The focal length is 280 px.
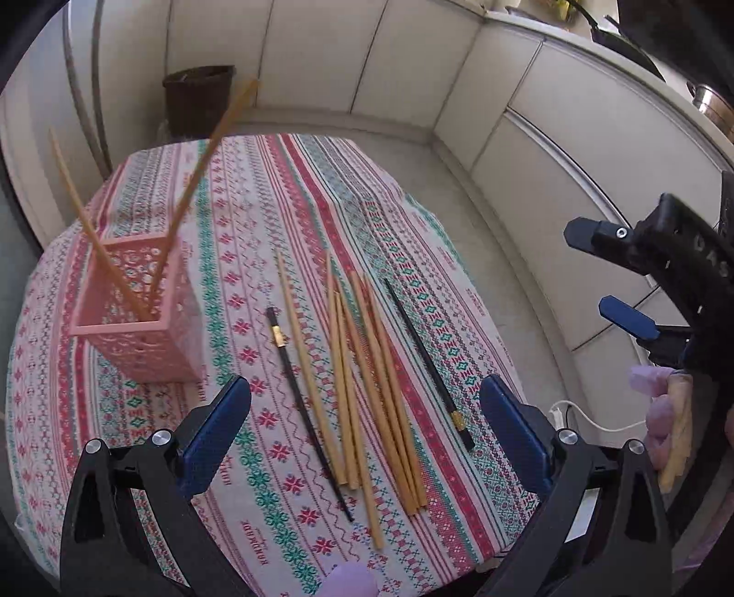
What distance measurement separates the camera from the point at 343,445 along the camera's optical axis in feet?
0.662

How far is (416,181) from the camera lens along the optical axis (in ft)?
3.232

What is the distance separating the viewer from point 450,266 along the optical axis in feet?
1.173

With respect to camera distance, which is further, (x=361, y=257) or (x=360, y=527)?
(x=361, y=257)

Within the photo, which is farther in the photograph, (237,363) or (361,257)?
(361,257)

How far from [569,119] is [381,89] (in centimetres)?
75.7

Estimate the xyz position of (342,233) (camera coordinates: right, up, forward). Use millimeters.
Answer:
(-30, 82, 337)

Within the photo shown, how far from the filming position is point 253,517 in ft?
0.502

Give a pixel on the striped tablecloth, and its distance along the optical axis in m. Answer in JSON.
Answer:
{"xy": [284, 183], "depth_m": 0.354}

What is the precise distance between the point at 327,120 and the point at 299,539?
1.297m

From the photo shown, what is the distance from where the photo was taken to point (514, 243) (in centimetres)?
79.9

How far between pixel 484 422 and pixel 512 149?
855mm

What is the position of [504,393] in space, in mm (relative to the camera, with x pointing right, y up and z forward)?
(50, -34, 90)

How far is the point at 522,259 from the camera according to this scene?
791mm

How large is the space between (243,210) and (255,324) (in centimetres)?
15.6

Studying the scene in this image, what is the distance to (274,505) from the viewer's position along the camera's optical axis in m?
0.164

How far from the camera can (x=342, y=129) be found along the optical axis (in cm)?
107.8

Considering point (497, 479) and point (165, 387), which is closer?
point (165, 387)
